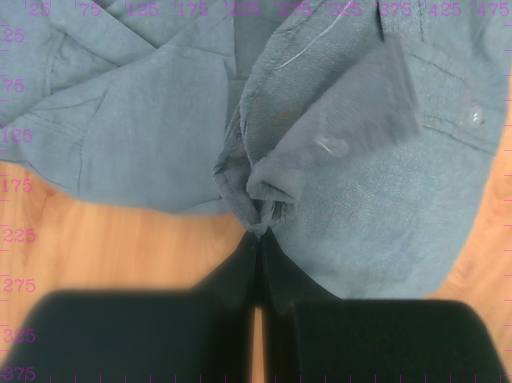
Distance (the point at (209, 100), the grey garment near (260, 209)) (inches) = 5.3
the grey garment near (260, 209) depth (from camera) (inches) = 5.5
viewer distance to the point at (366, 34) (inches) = 6.7
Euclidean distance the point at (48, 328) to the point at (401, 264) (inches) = 7.9
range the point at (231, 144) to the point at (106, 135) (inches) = 6.4
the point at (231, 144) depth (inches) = 5.8
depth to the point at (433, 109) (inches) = 7.3
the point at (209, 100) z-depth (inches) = 9.5
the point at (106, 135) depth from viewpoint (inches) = 10.2
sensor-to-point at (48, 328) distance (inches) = 1.2
